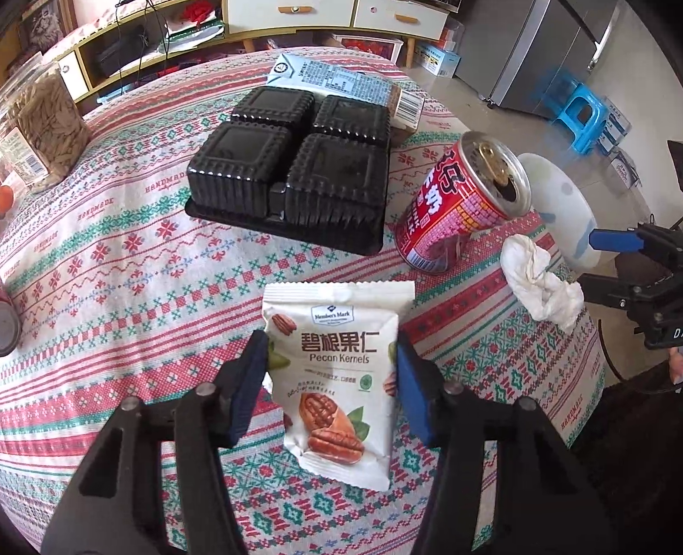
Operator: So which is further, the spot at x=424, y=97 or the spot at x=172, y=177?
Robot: spot at x=424, y=97
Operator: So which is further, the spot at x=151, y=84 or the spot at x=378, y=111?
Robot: spot at x=151, y=84
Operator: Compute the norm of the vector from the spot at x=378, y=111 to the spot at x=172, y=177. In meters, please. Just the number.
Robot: 0.160
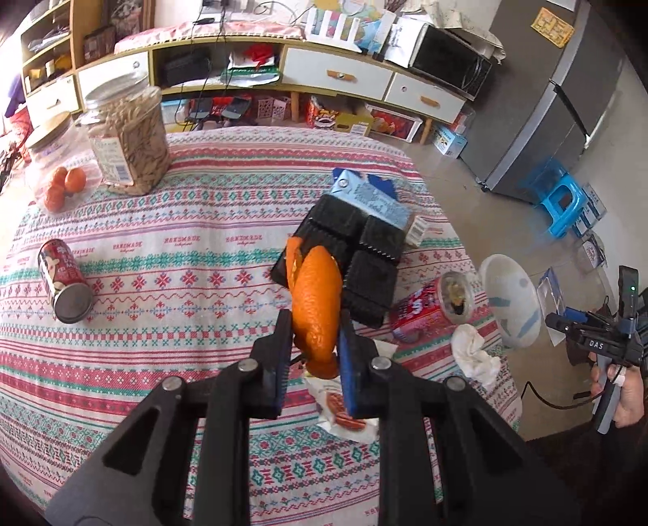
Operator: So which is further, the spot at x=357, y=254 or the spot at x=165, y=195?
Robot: spot at x=165, y=195
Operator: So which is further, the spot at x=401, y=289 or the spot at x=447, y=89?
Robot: spot at x=447, y=89
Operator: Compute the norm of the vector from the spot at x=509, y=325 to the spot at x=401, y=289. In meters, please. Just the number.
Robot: 0.357
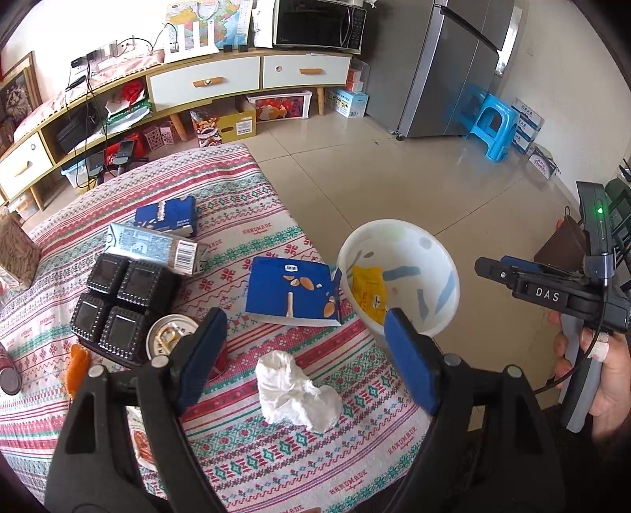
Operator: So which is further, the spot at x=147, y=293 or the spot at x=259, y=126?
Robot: spot at x=259, y=126
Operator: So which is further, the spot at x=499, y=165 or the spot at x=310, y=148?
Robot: spot at x=499, y=165
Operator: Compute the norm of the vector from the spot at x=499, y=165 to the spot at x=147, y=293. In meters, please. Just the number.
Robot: 2.066
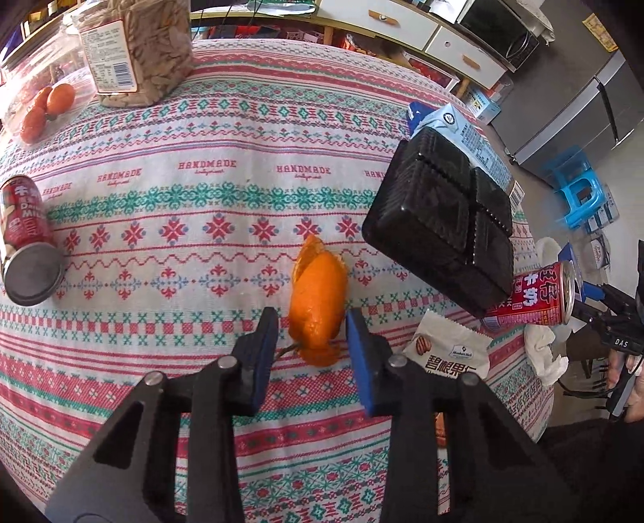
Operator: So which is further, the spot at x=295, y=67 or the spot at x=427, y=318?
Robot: spot at x=295, y=67
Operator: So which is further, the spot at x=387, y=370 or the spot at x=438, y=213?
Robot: spot at x=438, y=213
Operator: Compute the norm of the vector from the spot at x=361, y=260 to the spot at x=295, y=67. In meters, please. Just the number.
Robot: 0.223
